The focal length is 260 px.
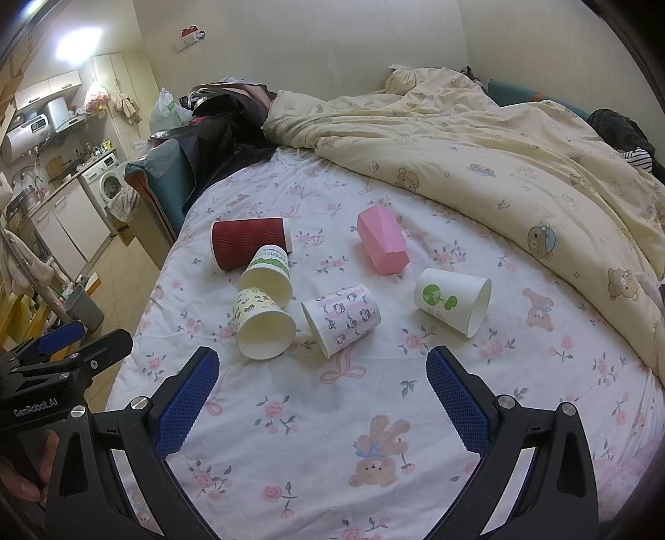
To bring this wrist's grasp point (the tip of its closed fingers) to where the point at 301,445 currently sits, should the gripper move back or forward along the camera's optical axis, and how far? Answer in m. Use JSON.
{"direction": "forward", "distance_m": 0.088}

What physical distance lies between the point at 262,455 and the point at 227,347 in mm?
150

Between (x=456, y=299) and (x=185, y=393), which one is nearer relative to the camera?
(x=185, y=393)

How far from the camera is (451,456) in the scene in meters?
0.172

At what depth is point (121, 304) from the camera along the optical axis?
3.969ft

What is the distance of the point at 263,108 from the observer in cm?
101.8

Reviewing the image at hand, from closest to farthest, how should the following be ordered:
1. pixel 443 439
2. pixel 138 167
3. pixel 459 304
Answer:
pixel 443 439 → pixel 459 304 → pixel 138 167

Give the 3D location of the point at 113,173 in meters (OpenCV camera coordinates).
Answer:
(-2.272, -1.115, 1.925)

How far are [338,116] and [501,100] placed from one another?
968 mm

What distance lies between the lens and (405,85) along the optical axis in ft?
3.050

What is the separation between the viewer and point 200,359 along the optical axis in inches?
3.85

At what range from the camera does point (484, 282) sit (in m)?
0.234

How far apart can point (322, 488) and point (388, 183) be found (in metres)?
0.555

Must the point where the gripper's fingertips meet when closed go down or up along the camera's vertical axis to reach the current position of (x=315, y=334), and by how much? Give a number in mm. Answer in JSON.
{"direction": "down", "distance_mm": 26}

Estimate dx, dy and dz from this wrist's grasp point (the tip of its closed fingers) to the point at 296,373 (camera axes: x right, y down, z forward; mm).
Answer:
(-30, 76, 151)

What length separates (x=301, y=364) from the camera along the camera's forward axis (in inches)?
11.35

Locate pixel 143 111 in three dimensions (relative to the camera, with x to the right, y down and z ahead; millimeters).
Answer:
(-2198, -2028, 2061)

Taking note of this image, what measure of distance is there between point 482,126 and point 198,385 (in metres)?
0.889

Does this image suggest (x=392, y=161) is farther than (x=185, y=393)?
Yes

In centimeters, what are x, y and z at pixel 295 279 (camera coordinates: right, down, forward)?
(-4.1, 0.5, 38.9)

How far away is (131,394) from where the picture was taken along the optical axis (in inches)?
10.13

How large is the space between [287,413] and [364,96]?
135.7 cm

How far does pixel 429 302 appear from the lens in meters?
0.276

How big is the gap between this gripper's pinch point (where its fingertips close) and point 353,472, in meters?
0.160

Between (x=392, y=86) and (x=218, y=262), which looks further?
(x=392, y=86)

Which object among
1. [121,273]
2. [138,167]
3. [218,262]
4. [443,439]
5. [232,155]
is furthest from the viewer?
[121,273]

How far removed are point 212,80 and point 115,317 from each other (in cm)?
157.8
